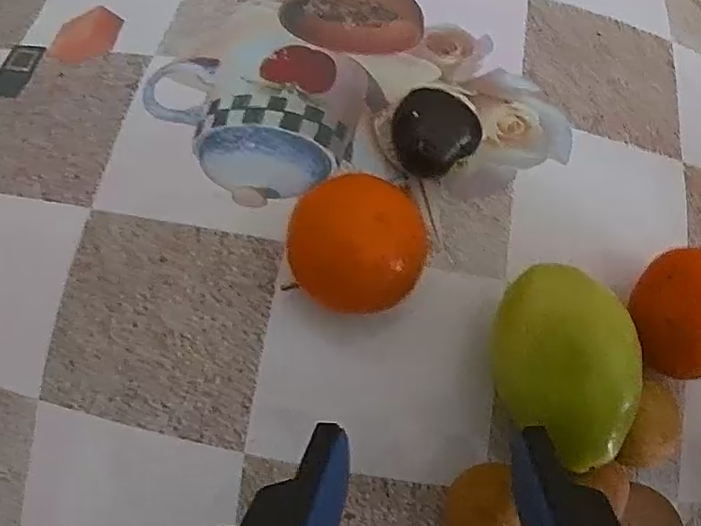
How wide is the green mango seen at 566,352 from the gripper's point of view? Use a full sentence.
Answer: The green mango seen at 566,352 has a width of 1.7 inches.
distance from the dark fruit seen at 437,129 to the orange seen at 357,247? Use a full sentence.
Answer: The distance from the dark fruit seen at 437,129 to the orange seen at 357,247 is 1.9 inches.
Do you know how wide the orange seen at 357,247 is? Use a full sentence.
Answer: The estimated width of the orange seen at 357,247 is 1.4 inches.
